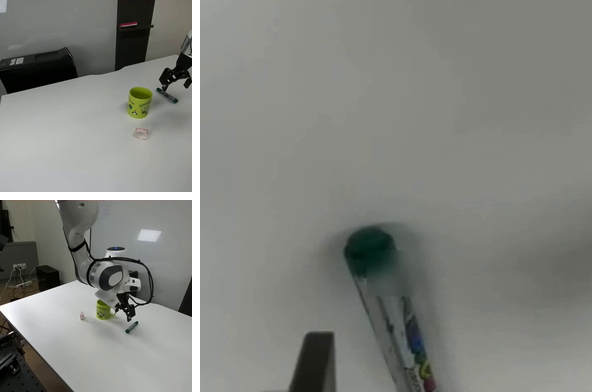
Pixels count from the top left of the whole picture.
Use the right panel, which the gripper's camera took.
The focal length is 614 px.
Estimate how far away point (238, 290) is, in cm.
25.5
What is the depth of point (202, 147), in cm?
21.9
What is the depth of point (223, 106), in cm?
21.0
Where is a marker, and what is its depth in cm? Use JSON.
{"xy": [400, 347], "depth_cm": 24.9}
